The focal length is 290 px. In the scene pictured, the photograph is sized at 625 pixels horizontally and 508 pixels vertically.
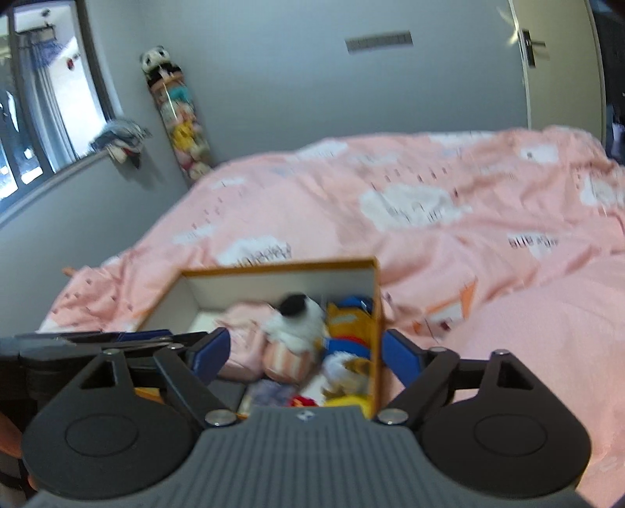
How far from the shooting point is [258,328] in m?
0.362

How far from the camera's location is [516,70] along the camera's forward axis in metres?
1.197

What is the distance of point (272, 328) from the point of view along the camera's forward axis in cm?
34.3

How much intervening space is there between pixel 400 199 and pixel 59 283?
5.056 feet

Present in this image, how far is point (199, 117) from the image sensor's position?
1.899 metres

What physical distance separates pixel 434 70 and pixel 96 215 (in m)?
2.200

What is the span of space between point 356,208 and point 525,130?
85.5 centimetres

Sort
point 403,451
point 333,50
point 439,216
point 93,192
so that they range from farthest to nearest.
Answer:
point 333,50, point 93,192, point 439,216, point 403,451

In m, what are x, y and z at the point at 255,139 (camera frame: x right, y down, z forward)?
(-0.378, -0.888, 1.942)

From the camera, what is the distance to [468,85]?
1.385 metres

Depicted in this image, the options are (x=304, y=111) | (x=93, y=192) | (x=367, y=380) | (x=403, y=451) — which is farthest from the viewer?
(x=304, y=111)

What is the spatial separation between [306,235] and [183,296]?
0.230m

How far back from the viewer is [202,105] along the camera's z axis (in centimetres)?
184.0

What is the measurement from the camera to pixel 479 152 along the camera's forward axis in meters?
0.719

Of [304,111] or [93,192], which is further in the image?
[304,111]

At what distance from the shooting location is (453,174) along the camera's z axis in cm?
59.2

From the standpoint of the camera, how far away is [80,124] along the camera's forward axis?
1.416 m

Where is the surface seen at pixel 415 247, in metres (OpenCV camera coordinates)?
(0.164, -0.024, 0.426)

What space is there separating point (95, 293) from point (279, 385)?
1.635 ft

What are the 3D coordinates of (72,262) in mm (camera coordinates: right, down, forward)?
(-1228, -4, 1157)

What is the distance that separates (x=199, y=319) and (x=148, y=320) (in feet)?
0.347

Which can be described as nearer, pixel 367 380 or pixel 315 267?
pixel 367 380
